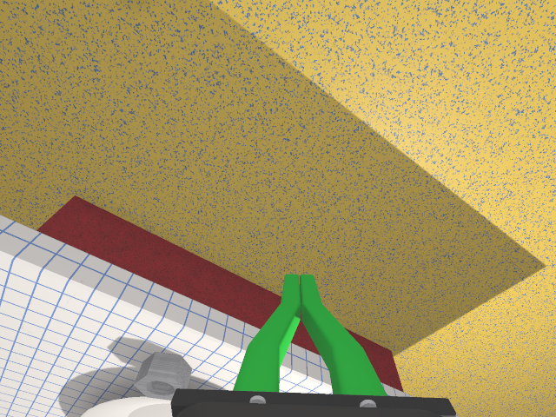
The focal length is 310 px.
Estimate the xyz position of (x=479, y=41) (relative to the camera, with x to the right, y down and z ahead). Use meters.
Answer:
(0.527, -0.438, 0.799)

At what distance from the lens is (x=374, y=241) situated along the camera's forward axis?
46.64 inches

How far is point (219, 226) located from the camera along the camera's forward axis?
1.159m

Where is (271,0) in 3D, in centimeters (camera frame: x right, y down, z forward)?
(-1.6, -51.8, 76.0)

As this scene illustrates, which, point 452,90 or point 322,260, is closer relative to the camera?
point 452,90

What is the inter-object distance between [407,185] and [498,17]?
50.0 cm

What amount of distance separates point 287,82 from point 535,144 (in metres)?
0.798

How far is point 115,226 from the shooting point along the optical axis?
1105 mm

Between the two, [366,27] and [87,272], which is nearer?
[87,272]

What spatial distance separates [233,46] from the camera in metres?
0.819

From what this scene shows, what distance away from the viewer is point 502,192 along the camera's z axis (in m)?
1.050

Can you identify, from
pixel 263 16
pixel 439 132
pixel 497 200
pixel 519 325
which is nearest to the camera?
pixel 263 16

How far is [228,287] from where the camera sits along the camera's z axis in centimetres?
122.4

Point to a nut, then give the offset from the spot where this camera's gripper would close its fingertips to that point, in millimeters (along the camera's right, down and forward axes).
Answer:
(164,372), offset (-106, 92, 74)

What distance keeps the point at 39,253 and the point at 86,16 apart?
84.1cm

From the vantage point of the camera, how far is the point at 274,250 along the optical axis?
4.005 feet

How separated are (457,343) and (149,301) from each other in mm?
1753

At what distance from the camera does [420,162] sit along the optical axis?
995mm
